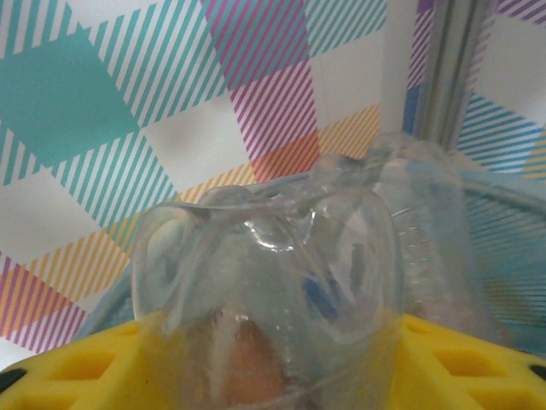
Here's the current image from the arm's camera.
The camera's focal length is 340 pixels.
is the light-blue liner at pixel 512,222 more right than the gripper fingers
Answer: Yep.
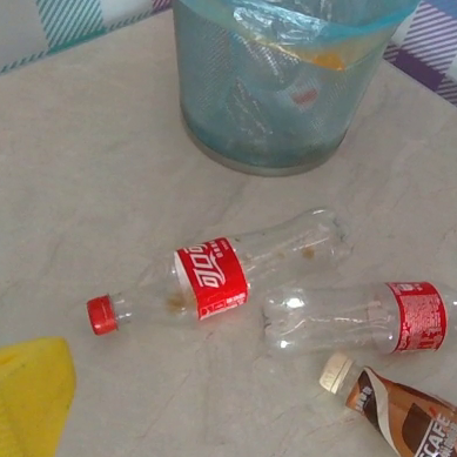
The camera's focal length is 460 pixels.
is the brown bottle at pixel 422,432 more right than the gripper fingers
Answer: Yep.
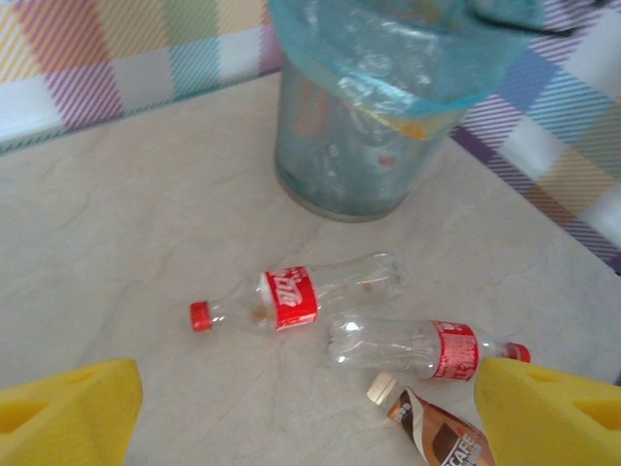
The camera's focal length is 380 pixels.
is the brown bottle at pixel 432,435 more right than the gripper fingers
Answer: Yep.
